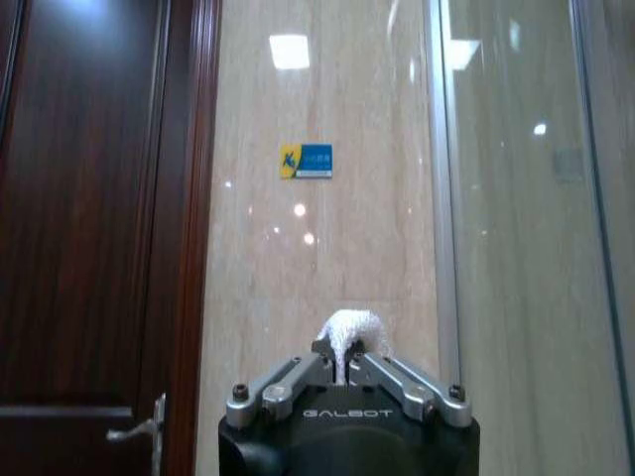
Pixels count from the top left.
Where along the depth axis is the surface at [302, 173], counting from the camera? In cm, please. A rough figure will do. 77 cm
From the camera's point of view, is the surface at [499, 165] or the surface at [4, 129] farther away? the surface at [4, 129]
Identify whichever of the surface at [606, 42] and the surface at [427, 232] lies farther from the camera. the surface at [427, 232]
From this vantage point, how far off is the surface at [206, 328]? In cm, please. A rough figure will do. 71 cm
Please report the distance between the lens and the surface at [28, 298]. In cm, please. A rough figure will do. 83 cm
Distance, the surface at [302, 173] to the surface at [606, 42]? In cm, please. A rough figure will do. 55 cm
